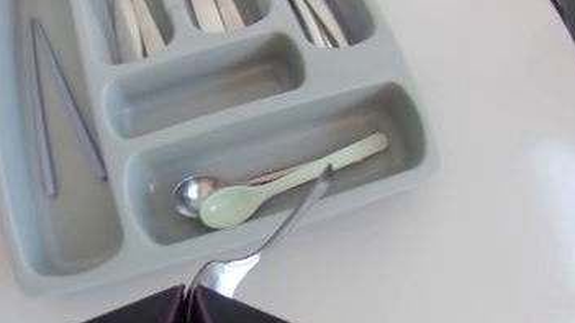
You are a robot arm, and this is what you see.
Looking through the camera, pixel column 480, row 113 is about 11.2 inches away.
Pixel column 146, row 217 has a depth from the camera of 8.4 inches.
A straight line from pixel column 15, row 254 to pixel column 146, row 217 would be 3.6 inches long.
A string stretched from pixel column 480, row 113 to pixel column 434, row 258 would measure 5.0 inches.
